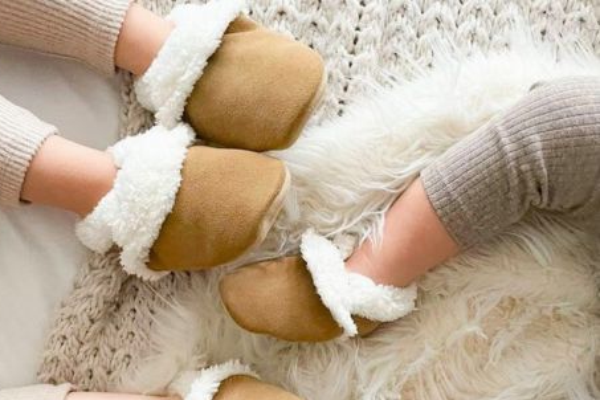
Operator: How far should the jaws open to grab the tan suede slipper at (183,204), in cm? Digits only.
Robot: 9.5
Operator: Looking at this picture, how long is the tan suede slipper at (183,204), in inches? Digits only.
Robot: 5.7
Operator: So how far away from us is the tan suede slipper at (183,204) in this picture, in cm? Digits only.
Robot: 102.1
